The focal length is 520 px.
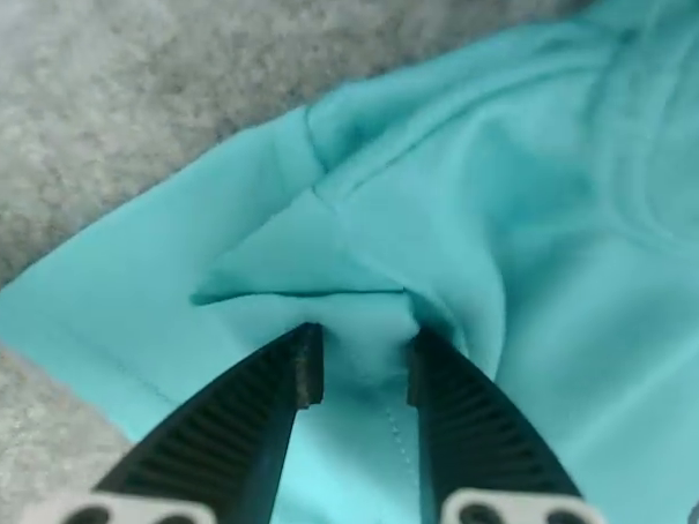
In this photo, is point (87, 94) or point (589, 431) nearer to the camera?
point (87, 94)

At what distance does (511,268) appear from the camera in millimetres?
107

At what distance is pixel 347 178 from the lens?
0.10 metres

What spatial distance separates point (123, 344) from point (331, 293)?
0.183 feet

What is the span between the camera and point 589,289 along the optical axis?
10.5 centimetres

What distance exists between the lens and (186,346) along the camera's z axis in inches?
5.09

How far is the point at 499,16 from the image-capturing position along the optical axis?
3.27 inches

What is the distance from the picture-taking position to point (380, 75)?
0.297ft

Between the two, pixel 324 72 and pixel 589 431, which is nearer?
pixel 324 72

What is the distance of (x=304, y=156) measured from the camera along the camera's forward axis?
98mm

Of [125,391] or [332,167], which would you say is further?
[125,391]

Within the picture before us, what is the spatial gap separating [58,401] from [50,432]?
0.64 inches

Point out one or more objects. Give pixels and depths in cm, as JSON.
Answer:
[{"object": "teal shirt", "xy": [533, 210], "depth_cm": 10.0}]

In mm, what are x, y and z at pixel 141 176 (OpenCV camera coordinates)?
(-42, -18, 107)

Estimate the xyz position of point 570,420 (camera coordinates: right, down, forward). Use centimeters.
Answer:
(5.2, 3.8, 12.3)

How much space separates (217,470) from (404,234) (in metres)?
0.05

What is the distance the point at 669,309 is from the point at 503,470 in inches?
2.03

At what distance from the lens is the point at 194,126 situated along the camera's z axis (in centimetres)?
10.0
